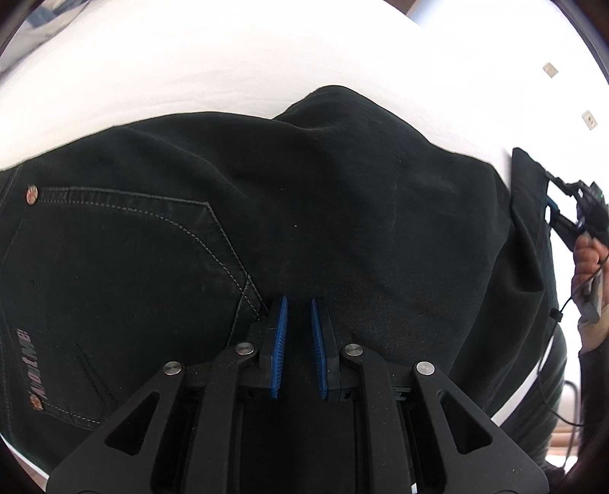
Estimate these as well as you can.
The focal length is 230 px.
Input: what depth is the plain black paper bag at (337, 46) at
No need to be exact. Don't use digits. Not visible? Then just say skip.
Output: skip
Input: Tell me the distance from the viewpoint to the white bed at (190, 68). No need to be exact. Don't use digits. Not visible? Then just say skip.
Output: seven inches
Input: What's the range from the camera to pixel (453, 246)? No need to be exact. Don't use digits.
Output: seven inches
